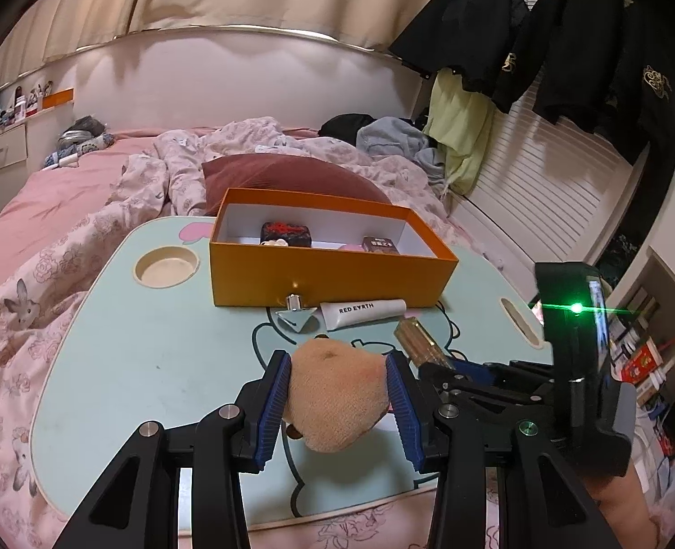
(1) From this vantage point, how far off is the maroon pillow near (283, 176)? Measure in m.
Solution: 0.394 meters.
(2) Point (282, 56) further away than the tan plush toy near (337, 391)? Answer yes or no.
Solution: Yes.
(3) Please tell me the depth of the mint lap table near (135, 346) as seen from the camera. Measure in m.
Solution: 0.177 meters.
